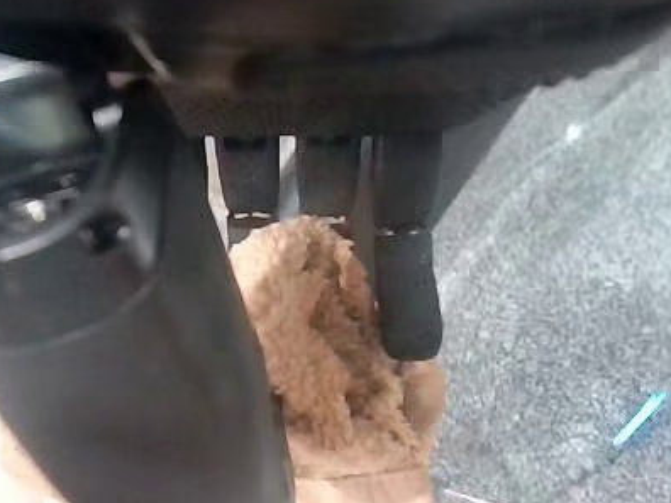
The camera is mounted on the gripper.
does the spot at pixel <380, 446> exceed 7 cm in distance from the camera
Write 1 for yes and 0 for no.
1
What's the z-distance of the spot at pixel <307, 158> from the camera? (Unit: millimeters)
120 mm
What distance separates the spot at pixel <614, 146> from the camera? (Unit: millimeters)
478 mm
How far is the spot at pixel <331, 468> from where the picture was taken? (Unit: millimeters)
110 mm
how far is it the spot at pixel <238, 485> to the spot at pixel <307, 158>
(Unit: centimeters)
7.3 cm
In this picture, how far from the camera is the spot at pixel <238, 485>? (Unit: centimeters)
7.9 cm
